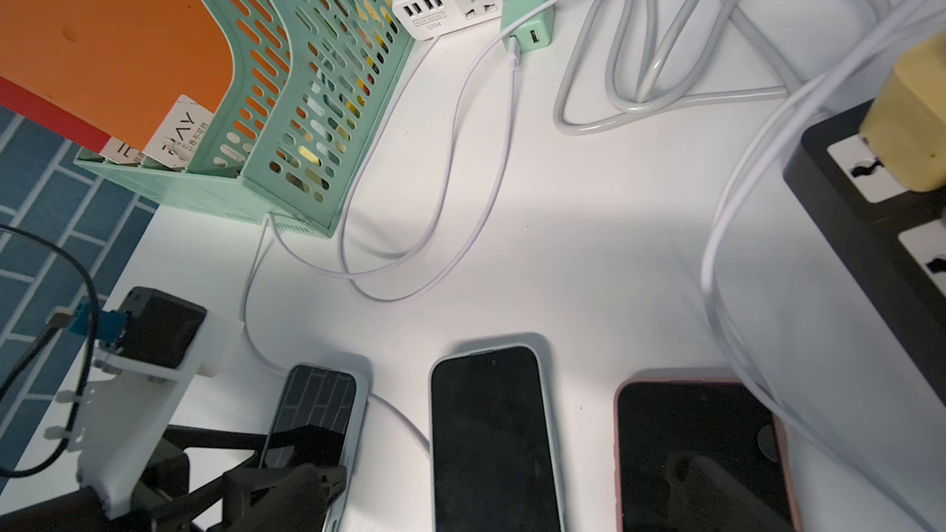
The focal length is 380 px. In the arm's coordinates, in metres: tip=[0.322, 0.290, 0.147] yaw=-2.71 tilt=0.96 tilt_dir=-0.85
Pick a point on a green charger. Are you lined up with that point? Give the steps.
Green charger: at (524, 20)
Spot straight below the gripper: (585, 460)
Offset right in the picture: about -0.016 m
Offset up in the picture: about 0.312 m
Picture right, in the arm's axes = (cos(yaw), sin(yaw)) = (cos(-2.71), sin(-2.71)) = (-0.908, -0.418)
Picture up, in the arm's axes = (-sin(yaw), cos(yaw)) = (0.418, -0.908)
Move = offset right * picture right + offset up * picture up = -0.016 * (-0.908, -0.418) + 0.312 * (0.418, -0.908) = (0.145, -0.277) m
New position = tip + move = (0.322, 0.290) + (0.145, -0.277) = (0.467, 0.013) m
Distance to move = sqrt(0.145^2 + (-0.277)^2) = 0.313 m
Lined up (within 0.02 m)? 0.313 >= 0.02, so no
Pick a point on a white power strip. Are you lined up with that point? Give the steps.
White power strip: at (446, 1)
Spot straight below the gripper: (585, 460)
Offset right in the picture: about -0.087 m
Offset up in the picture: about 0.358 m
Picture right, in the arm's axes = (cos(yaw), sin(yaw)) = (cos(-2.71), sin(-2.71)) = (-0.908, -0.418)
Picture up, in the arm's axes = (-sin(yaw), cos(yaw)) = (0.418, -0.908)
Move = offset right * picture right + offset up * picture up = -0.087 * (-0.908, -0.418) + 0.358 * (0.418, -0.908) = (0.229, -0.289) m
New position = tip + move = (0.322, 0.290) + (0.229, -0.289) = (0.551, 0.001) m
Distance to move = sqrt(0.229^2 + (-0.289)^2) = 0.369 m
Lined up (within 0.02 m)? 0.369 >= 0.02, so no
